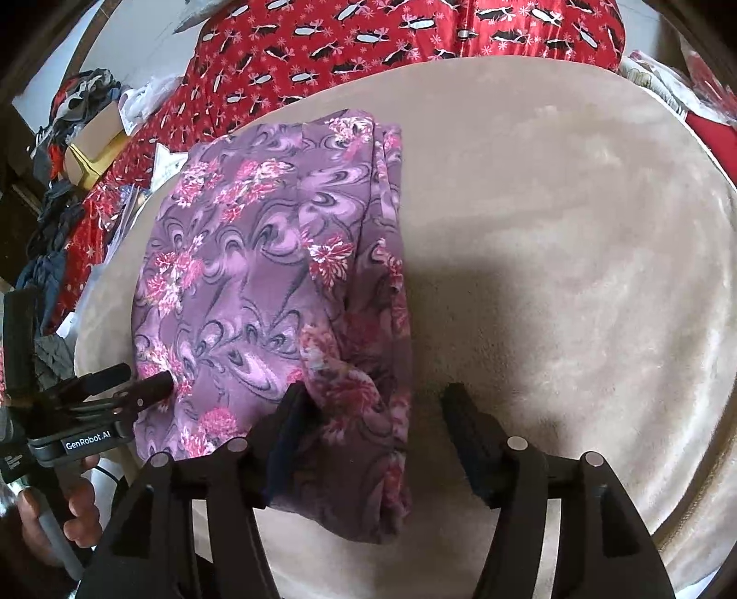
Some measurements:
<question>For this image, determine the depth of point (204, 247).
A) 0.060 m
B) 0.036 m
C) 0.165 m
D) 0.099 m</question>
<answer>C)</answer>
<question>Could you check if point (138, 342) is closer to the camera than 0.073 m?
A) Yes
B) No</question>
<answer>B)</answer>
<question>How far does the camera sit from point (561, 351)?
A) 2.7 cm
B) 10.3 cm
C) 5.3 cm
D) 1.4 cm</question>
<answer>B)</answer>
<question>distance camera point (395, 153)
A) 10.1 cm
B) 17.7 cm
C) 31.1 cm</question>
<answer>B)</answer>
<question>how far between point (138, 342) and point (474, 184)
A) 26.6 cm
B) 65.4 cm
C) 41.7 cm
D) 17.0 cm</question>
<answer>A)</answer>
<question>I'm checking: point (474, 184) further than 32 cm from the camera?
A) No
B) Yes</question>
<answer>A)</answer>
